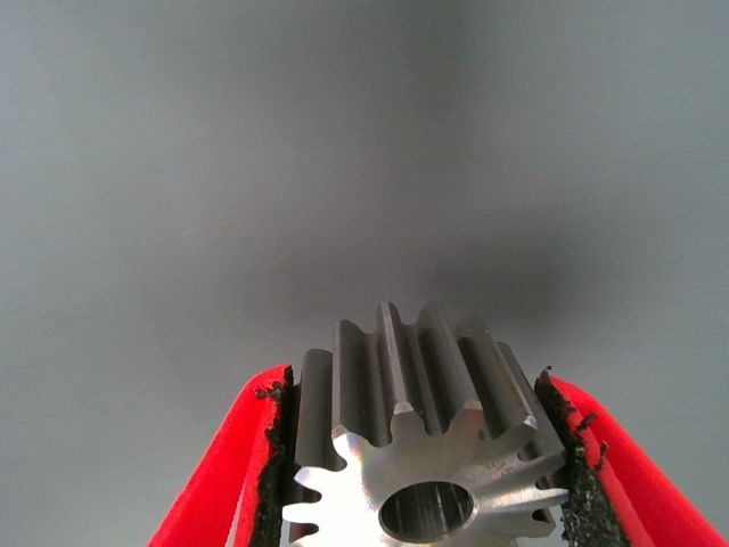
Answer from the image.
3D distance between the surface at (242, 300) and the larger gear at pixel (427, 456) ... 84 mm
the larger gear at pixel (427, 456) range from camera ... 70 mm
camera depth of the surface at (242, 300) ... 136 mm
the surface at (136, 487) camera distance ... 179 mm
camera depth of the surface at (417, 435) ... 68 mm
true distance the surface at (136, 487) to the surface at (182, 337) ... 83 mm
